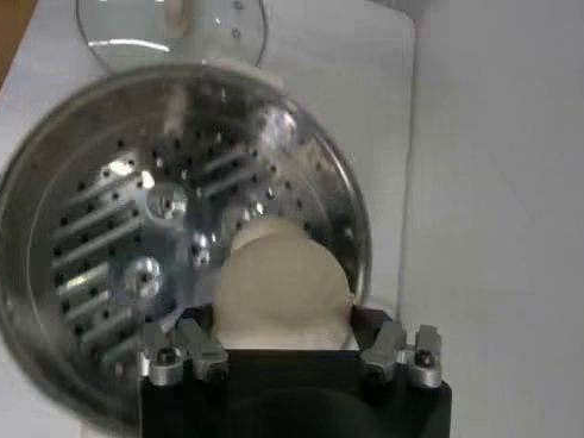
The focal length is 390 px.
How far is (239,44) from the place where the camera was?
1.985 feet

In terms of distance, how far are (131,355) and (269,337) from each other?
0.17 m

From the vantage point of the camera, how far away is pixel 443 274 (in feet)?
1.67

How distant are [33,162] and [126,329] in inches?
6.21

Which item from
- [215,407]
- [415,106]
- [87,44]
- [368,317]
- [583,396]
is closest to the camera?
[215,407]

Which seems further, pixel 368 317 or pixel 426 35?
pixel 426 35

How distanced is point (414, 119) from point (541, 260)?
353mm

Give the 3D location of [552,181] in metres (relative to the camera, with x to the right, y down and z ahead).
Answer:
(0.249, -0.036, 0.391)

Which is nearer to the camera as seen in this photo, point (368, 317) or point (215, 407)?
point (215, 407)

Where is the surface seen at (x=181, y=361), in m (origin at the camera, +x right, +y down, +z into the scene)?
(-0.043, 0.055, 0.147)

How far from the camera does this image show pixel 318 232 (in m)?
0.39

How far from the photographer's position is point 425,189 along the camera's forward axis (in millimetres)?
591

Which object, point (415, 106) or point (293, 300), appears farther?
point (415, 106)

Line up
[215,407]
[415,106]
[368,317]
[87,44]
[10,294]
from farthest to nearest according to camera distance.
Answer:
[415,106]
[87,44]
[10,294]
[368,317]
[215,407]

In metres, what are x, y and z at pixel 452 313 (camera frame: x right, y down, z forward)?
(0.189, 0.112, 0.473)

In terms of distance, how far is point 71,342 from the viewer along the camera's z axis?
0.31 meters

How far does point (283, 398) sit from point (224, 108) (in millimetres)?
308

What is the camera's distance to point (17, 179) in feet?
0.91

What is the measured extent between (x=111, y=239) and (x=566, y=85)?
1.521ft

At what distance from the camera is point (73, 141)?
0.33 metres

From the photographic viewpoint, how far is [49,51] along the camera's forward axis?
1.693 ft

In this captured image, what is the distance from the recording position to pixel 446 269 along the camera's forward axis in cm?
50.5

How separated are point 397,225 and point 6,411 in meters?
0.56
